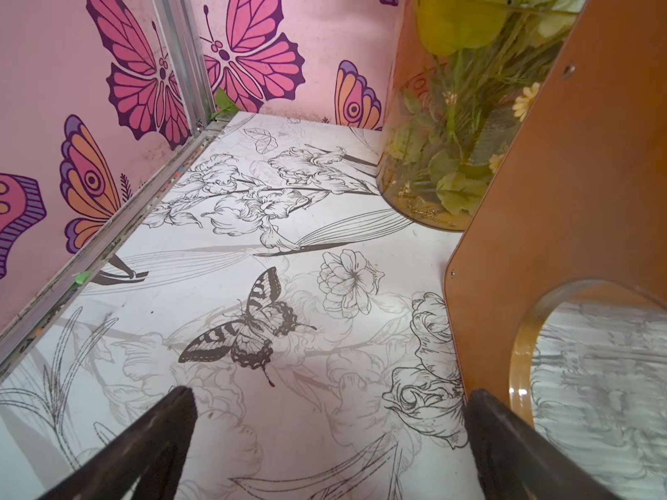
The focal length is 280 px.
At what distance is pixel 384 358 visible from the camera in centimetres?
19.5

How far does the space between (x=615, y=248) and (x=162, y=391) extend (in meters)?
0.230

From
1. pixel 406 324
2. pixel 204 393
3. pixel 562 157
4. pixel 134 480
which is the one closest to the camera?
pixel 134 480

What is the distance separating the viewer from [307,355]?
7.64 inches

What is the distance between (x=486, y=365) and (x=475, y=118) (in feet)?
0.564

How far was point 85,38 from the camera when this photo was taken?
26.7cm

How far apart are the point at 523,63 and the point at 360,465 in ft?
0.855

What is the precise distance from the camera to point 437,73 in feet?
0.692

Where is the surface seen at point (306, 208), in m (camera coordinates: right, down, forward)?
(-0.028, -0.041, 0.290)

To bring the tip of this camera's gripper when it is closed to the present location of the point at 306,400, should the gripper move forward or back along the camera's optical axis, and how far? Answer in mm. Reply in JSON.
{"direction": "forward", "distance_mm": 80}

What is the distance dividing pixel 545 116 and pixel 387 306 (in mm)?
147

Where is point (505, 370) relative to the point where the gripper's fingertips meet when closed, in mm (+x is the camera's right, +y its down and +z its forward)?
(87, 8, 47)

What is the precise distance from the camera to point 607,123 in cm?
9.5

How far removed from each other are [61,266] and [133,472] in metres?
0.316

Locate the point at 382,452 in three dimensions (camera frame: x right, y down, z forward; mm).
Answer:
(28, 108, 161)

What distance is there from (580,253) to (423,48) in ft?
0.577

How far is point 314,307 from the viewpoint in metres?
0.218

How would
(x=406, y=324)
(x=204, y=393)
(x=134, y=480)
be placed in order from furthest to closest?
1. (x=406, y=324)
2. (x=204, y=393)
3. (x=134, y=480)

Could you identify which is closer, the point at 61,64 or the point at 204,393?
the point at 204,393

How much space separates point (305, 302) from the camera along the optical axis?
0.723ft

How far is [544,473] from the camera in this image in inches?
2.56

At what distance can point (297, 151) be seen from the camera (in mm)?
357

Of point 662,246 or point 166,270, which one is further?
point 166,270

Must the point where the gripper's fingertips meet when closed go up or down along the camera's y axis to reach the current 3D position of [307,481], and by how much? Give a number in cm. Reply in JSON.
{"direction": "down", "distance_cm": 6.7}

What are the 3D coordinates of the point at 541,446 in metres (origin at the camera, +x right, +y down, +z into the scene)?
(0.051, 0.045, 0.070)

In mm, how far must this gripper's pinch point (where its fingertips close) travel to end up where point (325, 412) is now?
88

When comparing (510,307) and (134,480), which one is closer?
(134,480)
